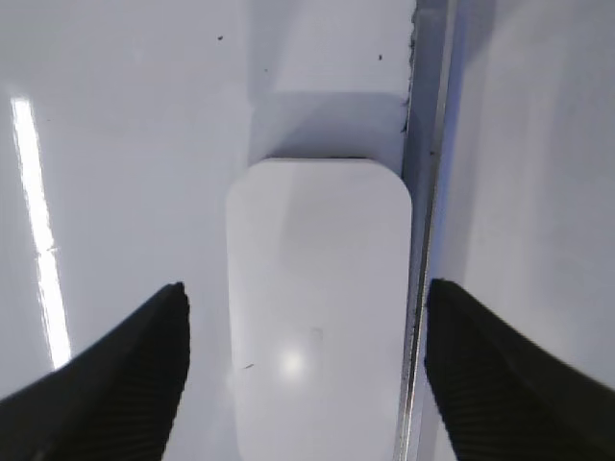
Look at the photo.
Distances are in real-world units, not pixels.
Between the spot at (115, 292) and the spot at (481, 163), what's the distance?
159mm
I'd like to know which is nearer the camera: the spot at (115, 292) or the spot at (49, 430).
the spot at (49, 430)
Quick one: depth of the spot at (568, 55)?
168mm
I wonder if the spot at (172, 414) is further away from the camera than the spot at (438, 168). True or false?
false
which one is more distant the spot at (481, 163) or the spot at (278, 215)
the spot at (481, 163)
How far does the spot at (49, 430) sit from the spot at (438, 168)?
147mm
